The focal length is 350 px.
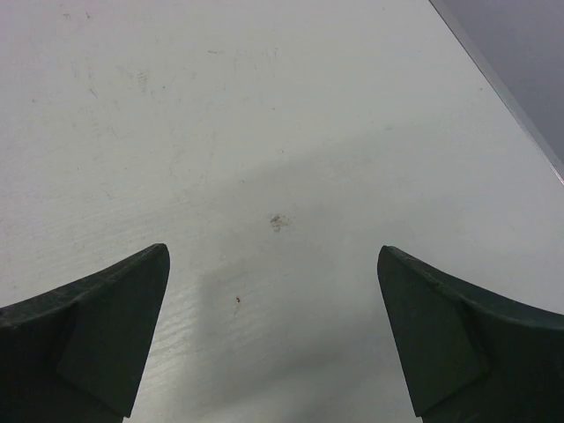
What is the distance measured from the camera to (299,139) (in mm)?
229

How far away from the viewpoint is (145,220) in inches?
8.13

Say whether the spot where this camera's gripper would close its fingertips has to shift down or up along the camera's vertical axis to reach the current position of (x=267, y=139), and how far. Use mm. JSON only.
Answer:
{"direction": "up", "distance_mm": 65}

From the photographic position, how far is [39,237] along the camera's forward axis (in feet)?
0.661

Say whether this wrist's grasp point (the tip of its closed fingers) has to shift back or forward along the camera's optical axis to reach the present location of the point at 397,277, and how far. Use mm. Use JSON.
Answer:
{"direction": "back", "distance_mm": 22}

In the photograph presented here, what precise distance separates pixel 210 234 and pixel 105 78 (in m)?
0.141

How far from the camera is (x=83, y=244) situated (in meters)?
0.201

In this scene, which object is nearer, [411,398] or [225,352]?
[411,398]

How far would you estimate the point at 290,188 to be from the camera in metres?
0.217

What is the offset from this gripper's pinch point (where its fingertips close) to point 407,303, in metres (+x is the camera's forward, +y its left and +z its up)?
(-0.032, -0.046, -0.013)

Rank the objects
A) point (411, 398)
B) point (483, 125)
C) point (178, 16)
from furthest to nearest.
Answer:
point (178, 16) > point (483, 125) > point (411, 398)

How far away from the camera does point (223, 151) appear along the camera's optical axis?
0.736ft

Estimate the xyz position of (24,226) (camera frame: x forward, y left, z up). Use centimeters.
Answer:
(20.3, 15.2, -1.0)

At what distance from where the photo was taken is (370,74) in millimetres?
251

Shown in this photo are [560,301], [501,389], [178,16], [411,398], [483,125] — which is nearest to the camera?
[501,389]

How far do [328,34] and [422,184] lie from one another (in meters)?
0.137

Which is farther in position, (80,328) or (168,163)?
(168,163)

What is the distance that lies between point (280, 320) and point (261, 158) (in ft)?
0.329

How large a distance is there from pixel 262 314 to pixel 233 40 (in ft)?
0.650

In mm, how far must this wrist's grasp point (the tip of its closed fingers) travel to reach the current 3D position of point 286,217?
63

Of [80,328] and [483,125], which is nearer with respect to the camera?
[80,328]

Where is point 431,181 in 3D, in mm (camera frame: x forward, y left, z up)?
(221, -97, 19)

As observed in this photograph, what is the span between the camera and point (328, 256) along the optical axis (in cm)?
20.2

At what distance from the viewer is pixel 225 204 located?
0.694 ft

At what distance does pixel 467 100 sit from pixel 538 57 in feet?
0.253

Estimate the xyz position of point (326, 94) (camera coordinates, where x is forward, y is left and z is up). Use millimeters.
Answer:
(243, -33, 81)
